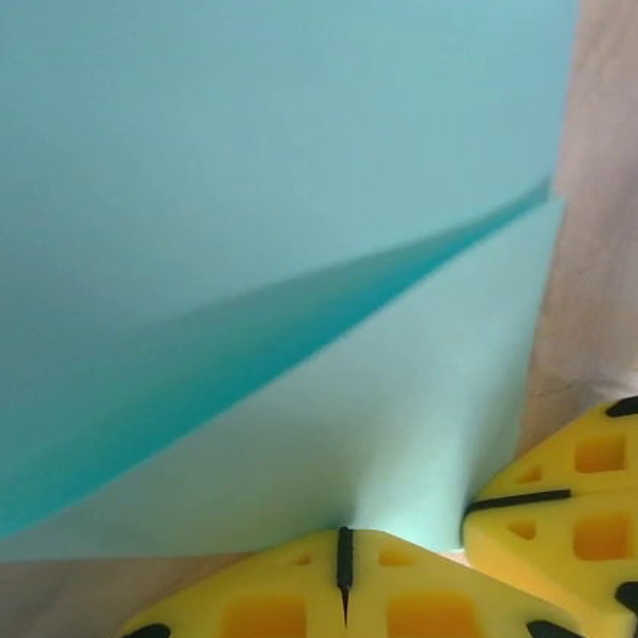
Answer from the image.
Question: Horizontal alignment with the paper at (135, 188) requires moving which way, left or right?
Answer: left

